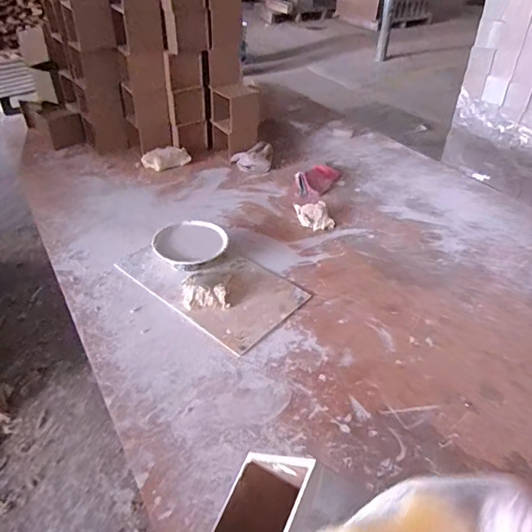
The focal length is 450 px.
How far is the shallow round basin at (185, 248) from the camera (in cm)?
107.2
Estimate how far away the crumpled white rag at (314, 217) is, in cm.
121.7
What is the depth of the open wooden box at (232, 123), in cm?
146.9
